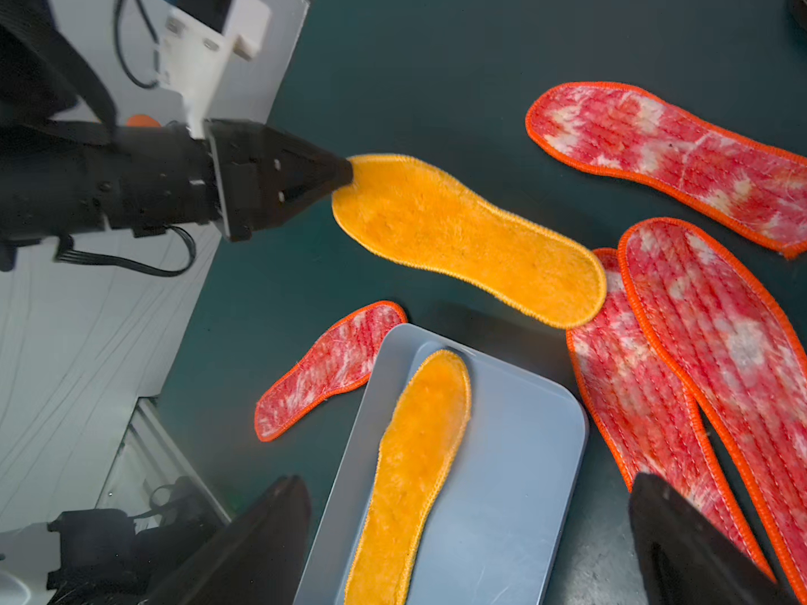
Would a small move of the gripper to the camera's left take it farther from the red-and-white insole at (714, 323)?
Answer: yes
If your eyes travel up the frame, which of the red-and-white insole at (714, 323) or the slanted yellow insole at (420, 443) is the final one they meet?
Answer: the red-and-white insole
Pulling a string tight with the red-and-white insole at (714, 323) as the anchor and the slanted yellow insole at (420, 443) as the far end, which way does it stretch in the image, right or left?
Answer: left
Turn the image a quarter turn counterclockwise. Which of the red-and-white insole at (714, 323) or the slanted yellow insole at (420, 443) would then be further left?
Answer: the red-and-white insole
